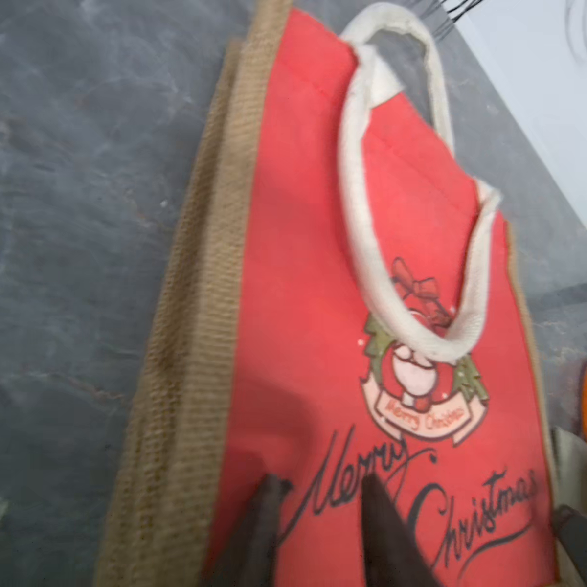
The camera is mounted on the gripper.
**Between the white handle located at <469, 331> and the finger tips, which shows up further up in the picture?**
the white handle located at <469, 331>

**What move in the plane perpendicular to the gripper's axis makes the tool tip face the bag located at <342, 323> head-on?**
0.9 cm right, 1.6 cm up

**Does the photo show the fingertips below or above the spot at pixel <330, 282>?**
below

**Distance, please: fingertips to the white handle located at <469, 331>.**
13.5 cm

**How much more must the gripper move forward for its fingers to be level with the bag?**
5.7 cm

